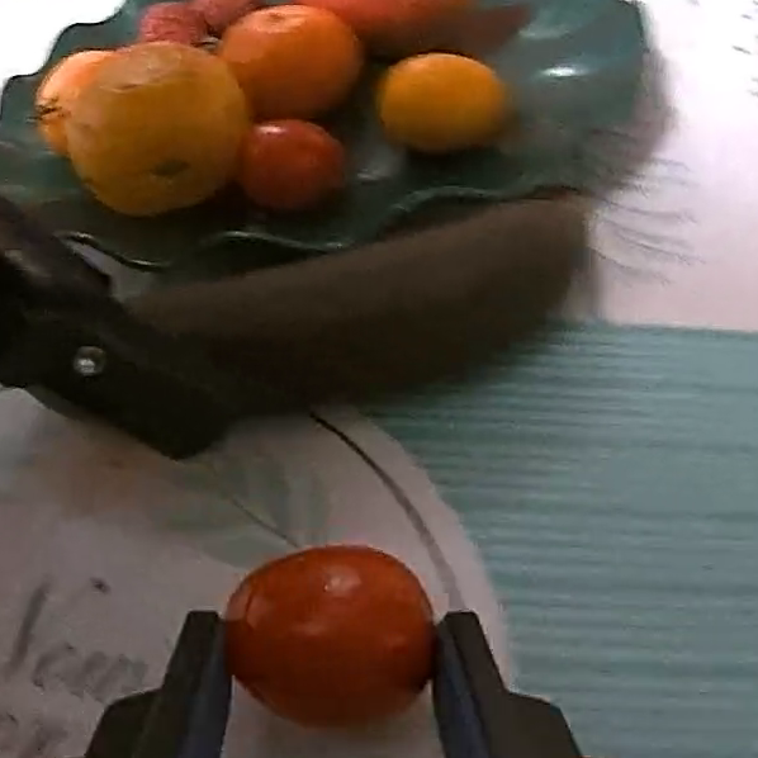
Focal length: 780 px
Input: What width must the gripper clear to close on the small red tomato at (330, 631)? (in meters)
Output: 0.032 m
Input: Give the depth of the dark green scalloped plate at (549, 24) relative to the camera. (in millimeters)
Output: 253 mm
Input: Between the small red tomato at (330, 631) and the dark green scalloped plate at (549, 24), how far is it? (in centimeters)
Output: 24.5 cm
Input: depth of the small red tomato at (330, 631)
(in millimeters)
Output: 110 mm
